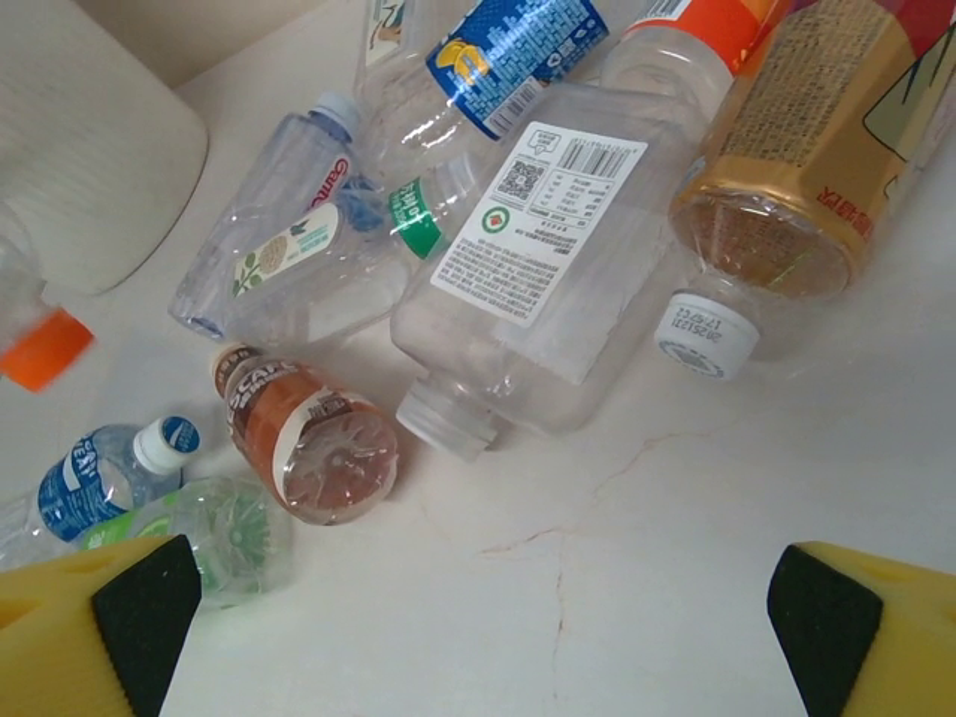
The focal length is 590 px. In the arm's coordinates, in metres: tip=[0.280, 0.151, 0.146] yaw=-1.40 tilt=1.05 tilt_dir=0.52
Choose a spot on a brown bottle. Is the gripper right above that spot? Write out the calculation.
Brown bottle: at (320, 447)
Spot straight below the gripper: (686, 620)
Offset right in the image ≈ -0.123 m
Offset up in the image ≈ 0.065 m
Image right, in the arm's axes = (cos(yaw), sin(yaw)) = (cos(-1.40), sin(-1.40)) = (0.170, -0.985)
Image up, in the arm's axes = (-sin(yaw), cos(yaw)) = (0.985, 0.170)
Move = offset right × image right + offset up × image up = -0.123 × (0.170, -0.985) + 0.065 × (0.985, 0.170) = (0.043, 0.132) m
New position = tip + move = (0.280, 0.151) + (0.043, 0.132) = (0.323, 0.283) m
Distance to move = √(0.043² + 0.132²) = 0.139 m
Lined up (within 0.02 m)? 0.139 ≥ 0.02, so no
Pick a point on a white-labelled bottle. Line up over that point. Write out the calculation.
White-labelled bottle: at (526, 320)
Spot straight below the gripper: (686, 620)
Offset right in the image ≈ -0.030 m
Offset up in the image ≈ 0.098 m
Image right, in the arm's axes = (cos(yaw), sin(yaw)) = (cos(-1.40), sin(-1.40)) = (0.170, -0.985)
Image up, in the arm's axes = (-sin(yaw), cos(yaw)) = (0.985, 0.170)
Move = offset right × image right + offset up × image up = -0.030 × (0.170, -0.985) + 0.098 × (0.985, 0.170) = (0.091, 0.046) m
New position = tip + move = (0.280, 0.151) + (0.091, 0.046) = (0.371, 0.197) m
Distance to move = √(0.091² + 0.046²) = 0.102 m
Already lined up (within 0.02 m)? 0.102 ≥ 0.02, so no
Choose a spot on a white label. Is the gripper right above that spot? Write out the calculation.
White label: at (545, 202)
Spot straight below the gripper: (686, 620)
Offset right in the image ≈ -0.021 m
Offset up in the image ≈ 0.152 m
Image right, in the arm's axes = (cos(yaw), sin(yaw)) = (cos(-1.40), sin(-1.40)) = (0.170, -0.985)
Image up, in the arm's axes = (-sin(yaw), cos(yaw)) = (0.985, 0.170)
Move = offset right × image right + offset up × image up = -0.021 × (0.170, -0.985) + 0.152 × (0.985, 0.170) = (0.146, 0.047) m
New position = tip + move = (0.280, 0.151) + (0.146, 0.047) = (0.426, 0.198) m
Distance to move = √(0.146² + 0.047²) = 0.153 m
Lined up (within 0.02 m)? 0.153 ≥ 0.02, so no
